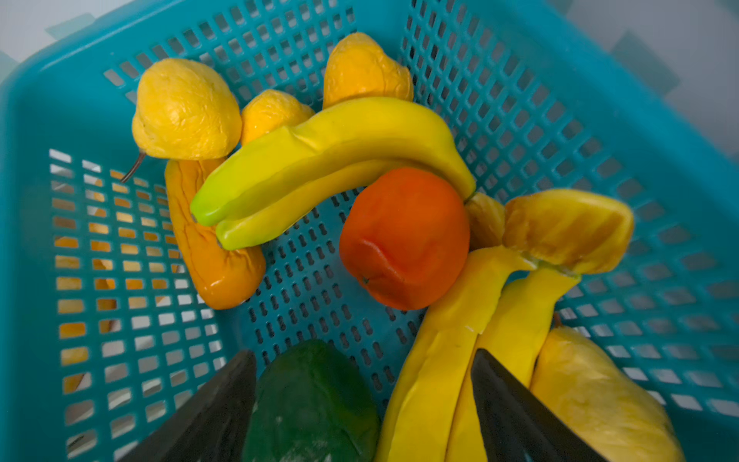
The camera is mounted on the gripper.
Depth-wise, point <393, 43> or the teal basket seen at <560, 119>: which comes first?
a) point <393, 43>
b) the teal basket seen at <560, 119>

b)

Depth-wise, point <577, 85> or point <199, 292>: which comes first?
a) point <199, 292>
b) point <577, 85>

b)

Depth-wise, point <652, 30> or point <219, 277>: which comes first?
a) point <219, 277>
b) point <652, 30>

b)

